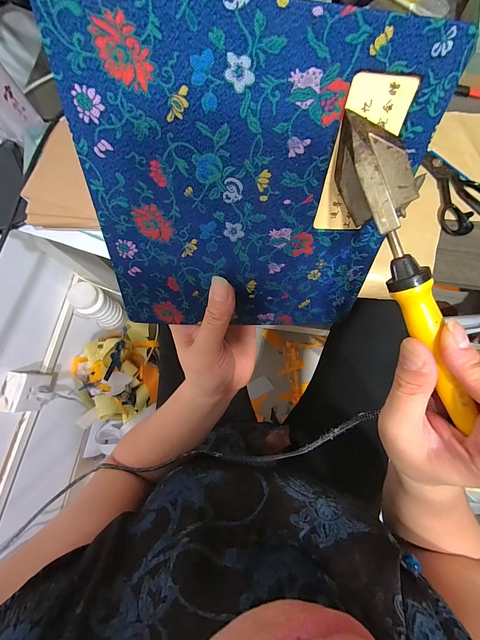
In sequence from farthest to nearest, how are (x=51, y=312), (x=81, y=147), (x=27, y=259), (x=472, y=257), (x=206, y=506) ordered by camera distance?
(x=51, y=312) → (x=27, y=259) → (x=472, y=257) → (x=206, y=506) → (x=81, y=147)

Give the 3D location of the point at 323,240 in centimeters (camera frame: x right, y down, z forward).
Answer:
(5.5, -5.1, 18.7)

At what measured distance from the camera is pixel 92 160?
0.151m

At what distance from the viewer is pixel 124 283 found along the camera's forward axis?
0.207 m

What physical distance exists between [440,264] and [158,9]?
0.468 meters

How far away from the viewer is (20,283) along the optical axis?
0.634 m

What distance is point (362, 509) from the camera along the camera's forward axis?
402 mm

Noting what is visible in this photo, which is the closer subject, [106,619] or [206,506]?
[106,619]

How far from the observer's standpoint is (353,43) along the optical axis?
0.397 feet

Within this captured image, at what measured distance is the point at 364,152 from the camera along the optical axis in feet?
0.450

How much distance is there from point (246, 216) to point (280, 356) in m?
0.961

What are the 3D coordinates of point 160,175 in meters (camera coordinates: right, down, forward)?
(-0.042, -0.076, 0.156)

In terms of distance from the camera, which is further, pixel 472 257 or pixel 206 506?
pixel 472 257

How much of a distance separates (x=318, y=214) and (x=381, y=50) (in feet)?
0.241

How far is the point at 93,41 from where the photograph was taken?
120 millimetres

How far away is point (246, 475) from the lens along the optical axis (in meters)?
0.294

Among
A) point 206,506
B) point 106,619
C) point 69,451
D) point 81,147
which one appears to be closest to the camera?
point 81,147

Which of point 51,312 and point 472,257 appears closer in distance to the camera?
point 472,257

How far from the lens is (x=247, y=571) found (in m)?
0.197

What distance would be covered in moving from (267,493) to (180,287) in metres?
0.218

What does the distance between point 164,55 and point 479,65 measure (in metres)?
0.640

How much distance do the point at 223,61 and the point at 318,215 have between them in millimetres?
88

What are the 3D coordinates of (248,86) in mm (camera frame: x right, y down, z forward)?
(4, -102, 130)
